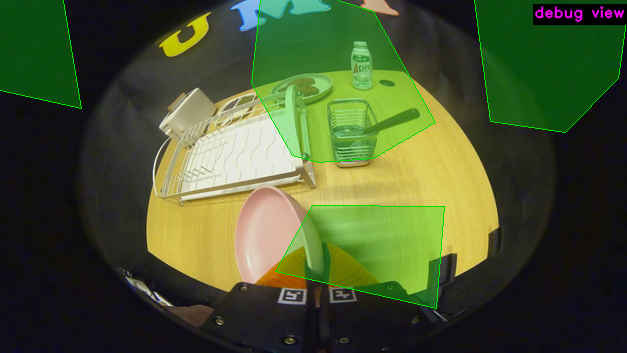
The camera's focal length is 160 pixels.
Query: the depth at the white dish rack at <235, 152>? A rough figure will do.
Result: In camera coordinates, the white dish rack at <235, 152> has a depth of 37 cm.
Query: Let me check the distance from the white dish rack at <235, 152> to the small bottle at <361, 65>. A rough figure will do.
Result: The white dish rack at <235, 152> and the small bottle at <361, 65> are 44 cm apart.
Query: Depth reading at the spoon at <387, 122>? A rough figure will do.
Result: The distance from the camera to the spoon at <387, 122> comes out to 18 cm.
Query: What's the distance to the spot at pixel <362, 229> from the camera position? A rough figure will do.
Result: The range from the camera to the spot at pixel <362, 229> is 24 cm.
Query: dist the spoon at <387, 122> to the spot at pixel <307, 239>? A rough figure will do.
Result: The actual distance between the spoon at <387, 122> and the spot at pixel <307, 239> is close to 18 cm.
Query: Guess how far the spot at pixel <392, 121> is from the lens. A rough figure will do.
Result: In camera coordinates, the spot at pixel <392, 121> has a depth of 17 cm.
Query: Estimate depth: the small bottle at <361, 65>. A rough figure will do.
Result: Seen from the camera, the small bottle at <361, 65> lies at a depth of 31 cm.
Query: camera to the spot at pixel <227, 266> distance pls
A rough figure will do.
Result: The picture puts the spot at pixel <227, 266> at a depth of 24 cm.
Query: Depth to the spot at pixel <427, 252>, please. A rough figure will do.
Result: Relative to the camera, the spot at pixel <427, 252> sits at a depth of 19 cm.
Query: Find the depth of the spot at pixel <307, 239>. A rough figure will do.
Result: Looking through the camera, the spot at pixel <307, 239> is about 11 cm away.
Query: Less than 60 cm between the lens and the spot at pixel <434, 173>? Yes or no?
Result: Yes
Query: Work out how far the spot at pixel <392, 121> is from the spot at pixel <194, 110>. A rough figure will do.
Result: The direct distance between the spot at pixel <392, 121> and the spot at pixel <194, 110> works out to 63 cm.
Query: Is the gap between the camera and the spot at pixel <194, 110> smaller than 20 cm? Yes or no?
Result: No
